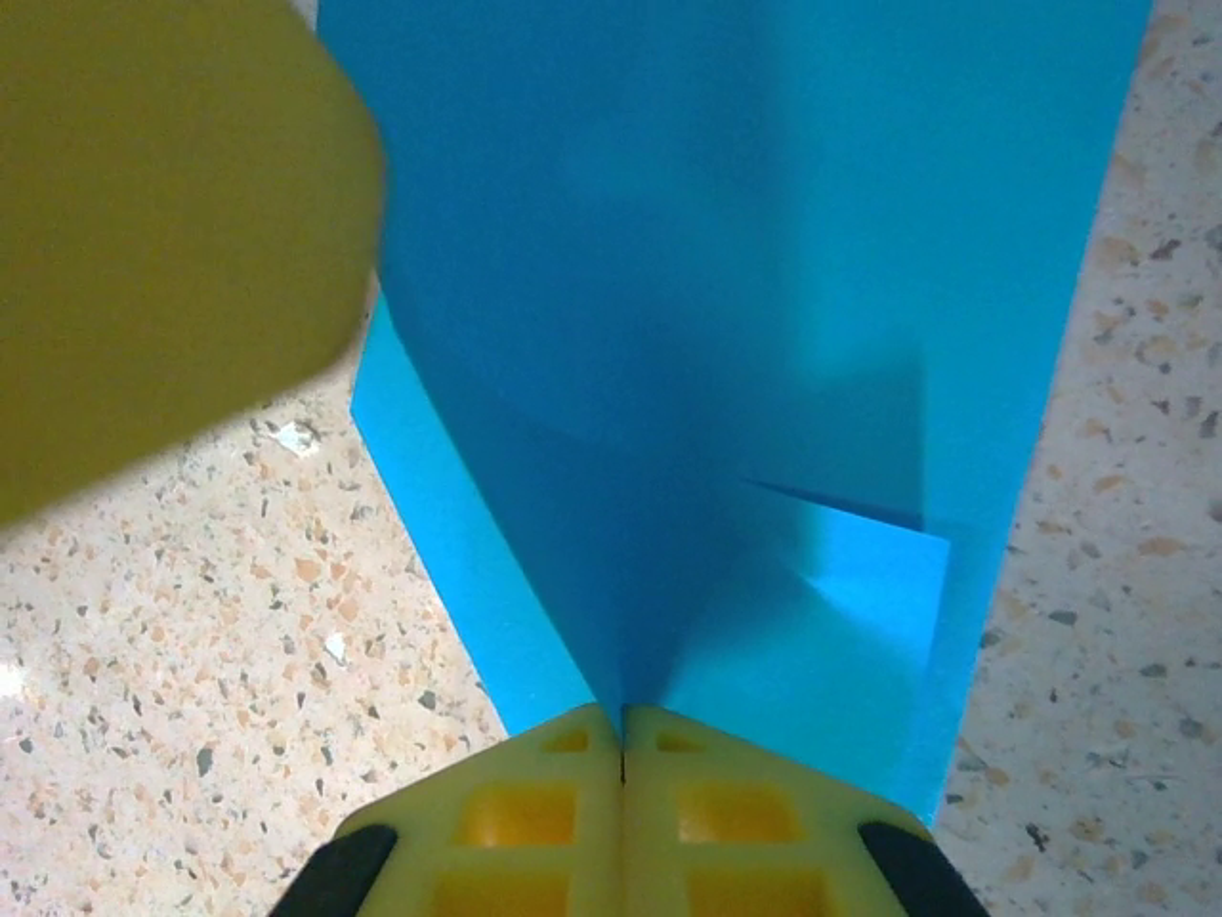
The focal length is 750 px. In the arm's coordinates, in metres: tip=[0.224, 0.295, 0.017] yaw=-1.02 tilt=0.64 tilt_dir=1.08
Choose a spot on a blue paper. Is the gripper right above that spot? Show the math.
Blue paper: pixel (732, 258)
Going straight down, the gripper lands at: (647, 726)
Error right in the picture ≈ 0.014 m
Error up in the picture ≈ 0.061 m
Picture right, in the arm's axes = (cos(yaw), sin(yaw)) = (cos(-1.02), sin(-1.02)) = (0.523, -0.852)
Picture up, in the arm's axes = (-sin(yaw), cos(yaw)) = (0.852, 0.523)
Move = error right · picture right + error up · picture up = 0.014 · (0.523, -0.852) + 0.061 · (0.852, 0.523) = (0.059, 0.020) m
Goal = tip + move = (0.224, 0.295) + (0.059, 0.020) = (0.283, 0.315) m
Length of the move = √(0.059² + 0.020²) = 0.062 m
Lined up (within 0.02 m)? 0.062 ≥ 0.02, so no
